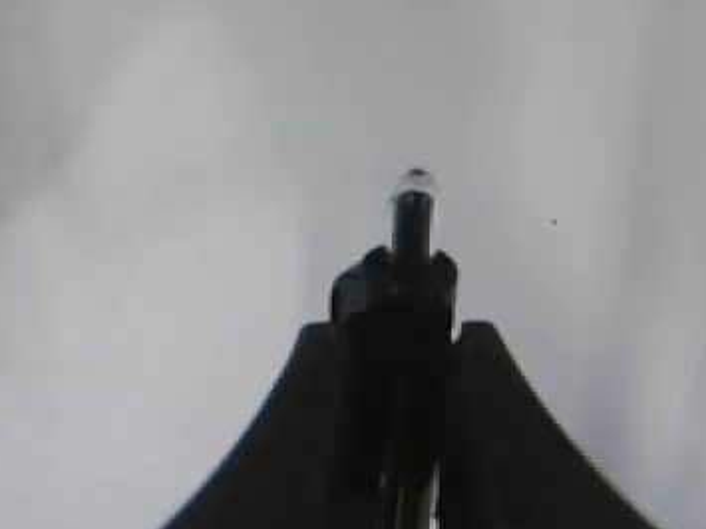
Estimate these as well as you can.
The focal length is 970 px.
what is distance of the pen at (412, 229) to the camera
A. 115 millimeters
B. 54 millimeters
A

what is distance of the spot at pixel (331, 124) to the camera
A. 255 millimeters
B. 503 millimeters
A

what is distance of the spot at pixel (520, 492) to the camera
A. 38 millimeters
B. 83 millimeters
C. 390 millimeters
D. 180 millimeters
B

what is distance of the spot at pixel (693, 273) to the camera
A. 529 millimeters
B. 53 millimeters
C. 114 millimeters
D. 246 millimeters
D

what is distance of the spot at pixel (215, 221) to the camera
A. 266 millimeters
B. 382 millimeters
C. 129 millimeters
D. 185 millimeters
A

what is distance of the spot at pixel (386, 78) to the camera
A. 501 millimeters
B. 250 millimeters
B

